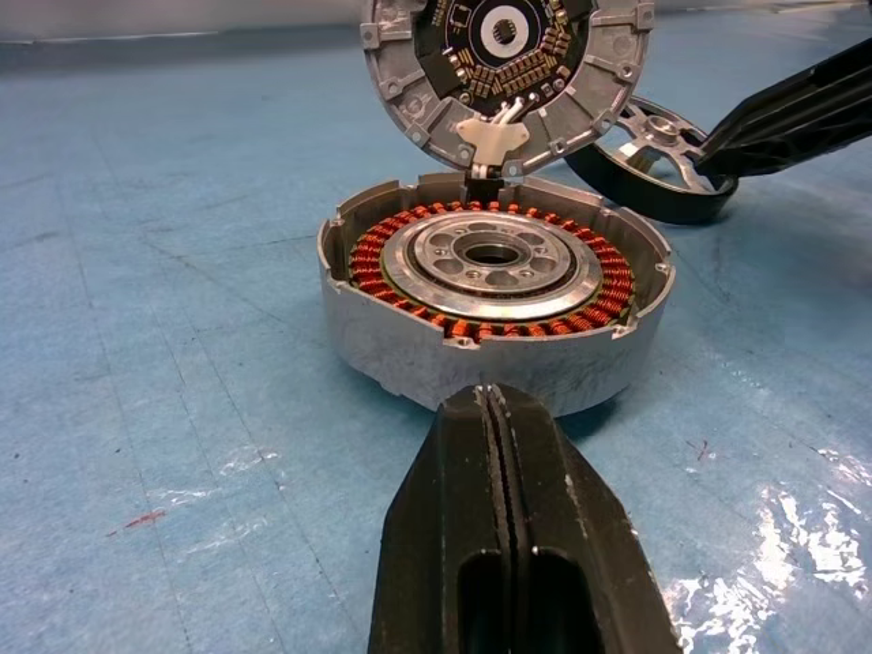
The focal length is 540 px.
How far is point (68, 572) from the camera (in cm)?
10.0
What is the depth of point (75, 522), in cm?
10.8
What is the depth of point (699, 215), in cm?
22.3
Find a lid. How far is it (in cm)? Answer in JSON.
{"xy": [497, 87], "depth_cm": 17.3}
